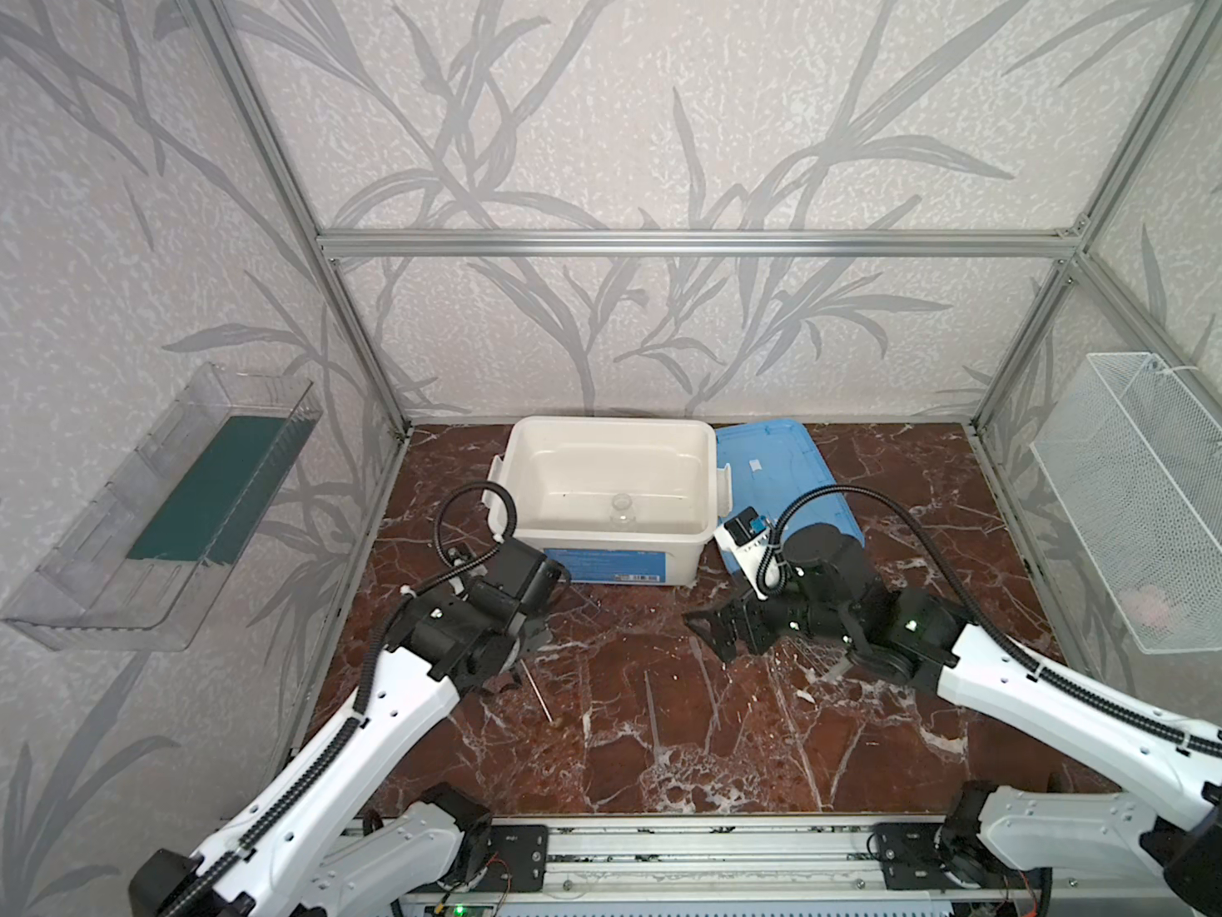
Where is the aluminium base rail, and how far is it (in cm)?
(827, 861), 78.6 cm
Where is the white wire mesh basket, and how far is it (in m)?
(1194, 545), 0.642 m
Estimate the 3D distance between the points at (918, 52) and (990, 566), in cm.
77.3
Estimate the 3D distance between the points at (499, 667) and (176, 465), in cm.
49.3
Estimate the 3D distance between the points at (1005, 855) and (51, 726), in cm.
93.4
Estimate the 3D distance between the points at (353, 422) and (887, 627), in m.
0.991
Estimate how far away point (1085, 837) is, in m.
0.530
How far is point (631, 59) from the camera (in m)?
0.792
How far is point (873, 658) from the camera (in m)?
0.539
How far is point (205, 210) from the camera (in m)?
0.761
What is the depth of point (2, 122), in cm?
53.0
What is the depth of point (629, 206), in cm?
94.4
